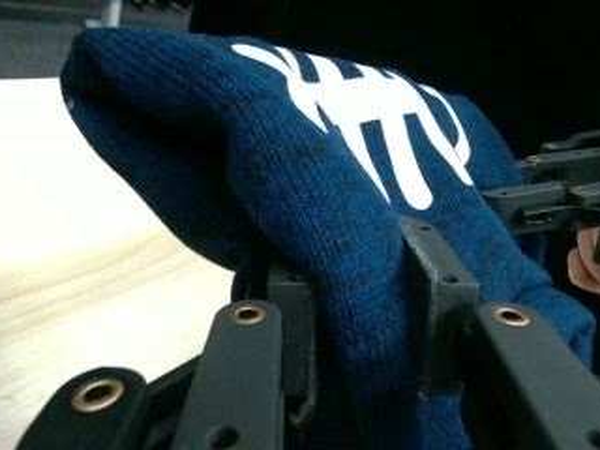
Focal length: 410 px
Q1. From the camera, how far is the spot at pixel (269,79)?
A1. It's 9.3 cm away.

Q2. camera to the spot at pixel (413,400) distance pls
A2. Looks like 8.0 cm.

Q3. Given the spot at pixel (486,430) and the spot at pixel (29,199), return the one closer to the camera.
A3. The spot at pixel (486,430).

